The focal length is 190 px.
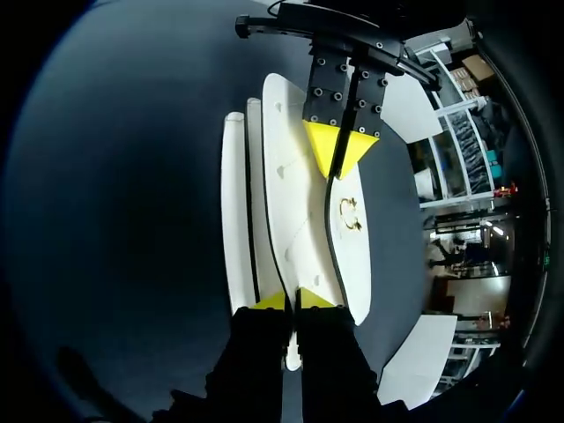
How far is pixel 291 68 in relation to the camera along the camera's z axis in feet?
0.696

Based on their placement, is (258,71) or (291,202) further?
(258,71)

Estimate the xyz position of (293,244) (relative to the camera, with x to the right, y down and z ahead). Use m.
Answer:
(0.001, 0.015, 0.111)

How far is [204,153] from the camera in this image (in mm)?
133

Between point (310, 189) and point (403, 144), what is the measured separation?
535 mm

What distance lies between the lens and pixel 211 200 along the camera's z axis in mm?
134

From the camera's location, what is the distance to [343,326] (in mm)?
71

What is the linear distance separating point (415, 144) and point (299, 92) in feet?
10.457

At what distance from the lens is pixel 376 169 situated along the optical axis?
31.2 cm

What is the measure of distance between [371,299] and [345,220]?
0.598 feet

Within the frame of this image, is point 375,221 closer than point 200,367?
No

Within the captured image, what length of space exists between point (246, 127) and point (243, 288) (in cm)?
13.8

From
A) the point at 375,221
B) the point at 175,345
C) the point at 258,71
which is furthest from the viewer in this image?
the point at 375,221

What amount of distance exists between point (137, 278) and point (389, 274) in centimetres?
35.9

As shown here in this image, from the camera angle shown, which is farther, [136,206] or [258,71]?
[258,71]

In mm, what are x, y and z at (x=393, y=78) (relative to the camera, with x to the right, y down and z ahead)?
(199, -274, 247)

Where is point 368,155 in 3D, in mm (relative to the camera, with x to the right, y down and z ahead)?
(137, -113, 300)

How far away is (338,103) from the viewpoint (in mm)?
101

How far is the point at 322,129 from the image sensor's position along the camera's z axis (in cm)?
11.1

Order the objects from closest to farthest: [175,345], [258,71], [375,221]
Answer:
1. [175,345]
2. [258,71]
3. [375,221]

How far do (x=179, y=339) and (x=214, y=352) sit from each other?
0.103 ft

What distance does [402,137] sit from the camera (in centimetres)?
46.8

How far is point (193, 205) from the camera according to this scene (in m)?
0.125
